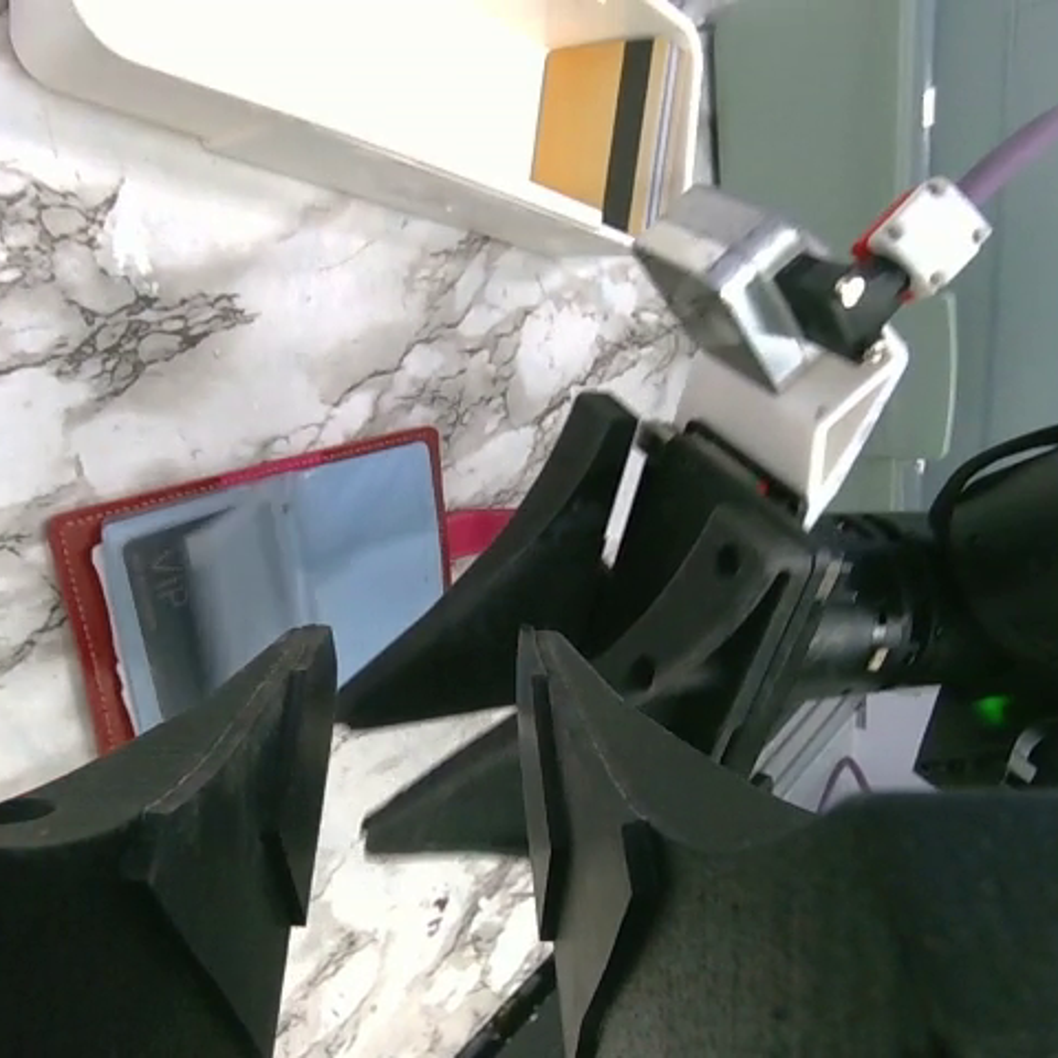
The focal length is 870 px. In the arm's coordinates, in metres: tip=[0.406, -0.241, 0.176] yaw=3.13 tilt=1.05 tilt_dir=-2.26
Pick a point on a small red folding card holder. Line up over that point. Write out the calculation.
Small red folding card holder: at (76, 530)
Where the gripper would land: (46, 556)
Error right in the image ≈ 0.009 m
Error up in the image ≈ 0.007 m
Image right, in the arm's axes = (cos(yaw), sin(yaw)) = (cos(3.13), sin(3.13)) = (-1.000, 0.012)
Image up, in the arm's axes = (-sin(yaw), cos(yaw)) = (-0.012, -1.000)
Move = error right * image right + error up * image up = 0.009 * (-1.000, 0.012) + 0.007 * (-0.012, -1.000) = (-0.009, -0.007) m
Goal = tip + move = (0.406, -0.241) + (-0.009, -0.007) = (0.397, -0.248) m
Distance to move = sqrt((-0.009)^2 + (-0.007)^2) = 0.011 m
Lined up to begin with (within 0.02 m)? 0.011 < 0.02, so yes
